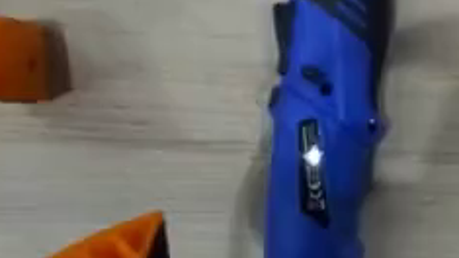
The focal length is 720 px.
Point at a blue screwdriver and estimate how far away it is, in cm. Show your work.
Position in the image: (323, 129)
Opposite edges: (269, 113), (382, 119)
Size in pixels = sqrt((382 - 269)**2 + (119 - 113)**2) = 113 px
Real size ~ 5.4 cm
Depth = focal length * real size / size in pixels = 720 * 5.4 / 113 = 34.4 cm
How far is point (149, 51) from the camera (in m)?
0.369
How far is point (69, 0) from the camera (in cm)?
36.8
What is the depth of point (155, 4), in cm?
36.6
